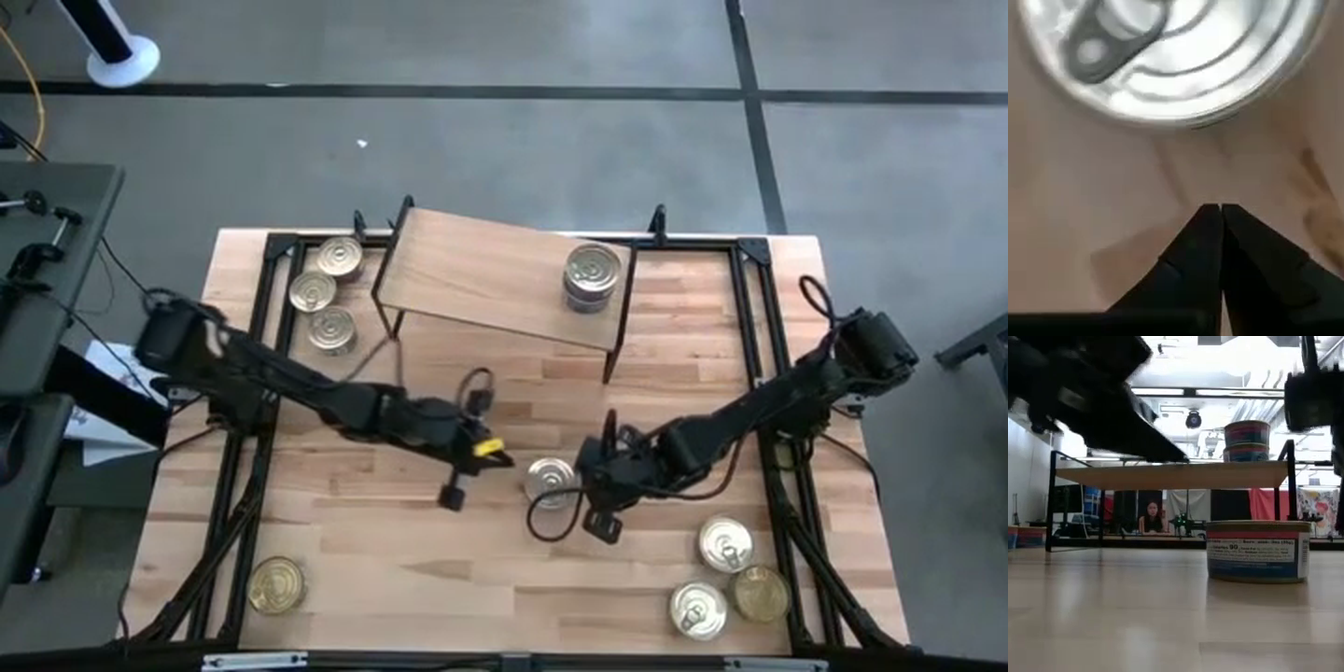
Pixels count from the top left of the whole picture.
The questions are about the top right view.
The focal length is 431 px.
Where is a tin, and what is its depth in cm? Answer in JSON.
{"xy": [1176, 7], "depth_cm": 14.4}
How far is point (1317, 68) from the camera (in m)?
0.14
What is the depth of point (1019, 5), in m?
0.16
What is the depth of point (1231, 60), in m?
0.14
